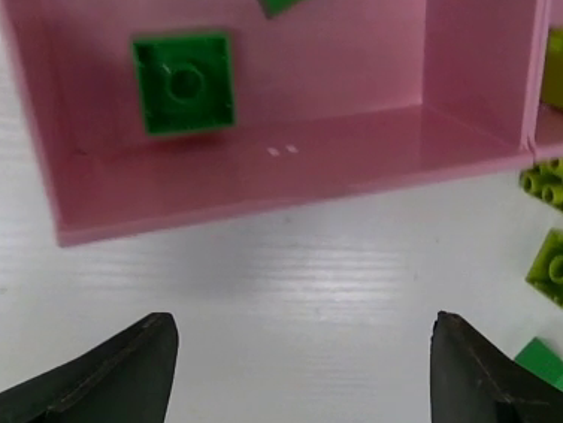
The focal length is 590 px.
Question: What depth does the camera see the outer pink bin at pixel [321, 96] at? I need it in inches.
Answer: Around 9.5 inches.

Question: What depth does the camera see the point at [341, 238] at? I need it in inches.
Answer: Around 10.6 inches.

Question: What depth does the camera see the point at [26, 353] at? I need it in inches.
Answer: Around 9.8 inches.

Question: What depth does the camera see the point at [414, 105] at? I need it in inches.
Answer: Around 9.9 inches.

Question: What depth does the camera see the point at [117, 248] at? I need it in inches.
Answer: Around 9.6 inches.

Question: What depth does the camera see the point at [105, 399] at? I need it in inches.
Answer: Around 3.8 inches.

